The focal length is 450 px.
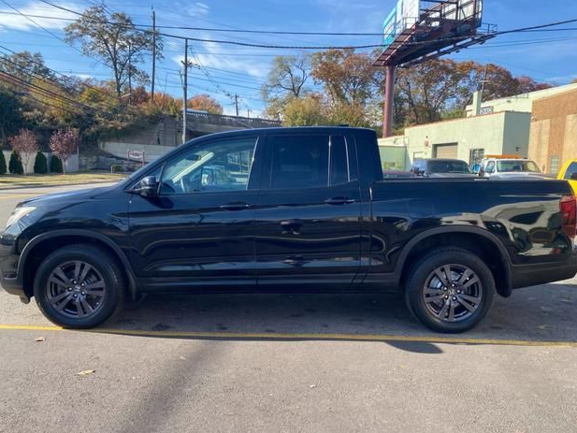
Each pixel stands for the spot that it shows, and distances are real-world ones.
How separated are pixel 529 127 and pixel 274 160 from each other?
2706 centimetres

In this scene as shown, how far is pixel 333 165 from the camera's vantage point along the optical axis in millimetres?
4427

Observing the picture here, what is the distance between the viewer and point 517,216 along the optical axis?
4403mm

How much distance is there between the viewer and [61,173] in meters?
43.4

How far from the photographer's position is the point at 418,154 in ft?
126

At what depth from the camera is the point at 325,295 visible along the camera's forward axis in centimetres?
575

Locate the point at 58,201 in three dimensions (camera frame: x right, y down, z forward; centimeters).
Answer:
(-225, -15, 439)

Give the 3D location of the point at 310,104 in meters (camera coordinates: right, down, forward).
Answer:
(2.59, -12.95, 51.75)

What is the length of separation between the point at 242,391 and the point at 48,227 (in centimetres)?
250

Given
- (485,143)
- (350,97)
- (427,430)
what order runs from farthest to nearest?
1. (350,97)
2. (485,143)
3. (427,430)

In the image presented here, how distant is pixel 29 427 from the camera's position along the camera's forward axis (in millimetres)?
2834

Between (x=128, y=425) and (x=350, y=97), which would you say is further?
(x=350, y=97)

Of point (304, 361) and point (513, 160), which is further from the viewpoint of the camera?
point (513, 160)

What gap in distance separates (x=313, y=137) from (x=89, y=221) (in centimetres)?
233

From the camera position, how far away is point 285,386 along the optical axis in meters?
3.39

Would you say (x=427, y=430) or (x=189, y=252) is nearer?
(x=427, y=430)

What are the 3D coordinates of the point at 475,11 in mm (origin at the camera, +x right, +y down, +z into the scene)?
(14175, -15516, 33975)

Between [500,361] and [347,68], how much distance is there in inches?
2385

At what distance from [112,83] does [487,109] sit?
160ft

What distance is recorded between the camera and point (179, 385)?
11.1 feet

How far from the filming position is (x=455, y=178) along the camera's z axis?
188 inches

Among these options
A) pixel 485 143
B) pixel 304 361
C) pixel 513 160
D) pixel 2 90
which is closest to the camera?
pixel 304 361

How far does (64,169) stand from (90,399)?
4282 centimetres
